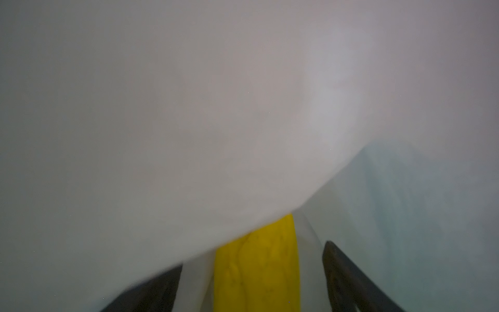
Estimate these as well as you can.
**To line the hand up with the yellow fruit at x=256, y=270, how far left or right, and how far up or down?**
Right 0.4 cm, then down 0.6 cm.

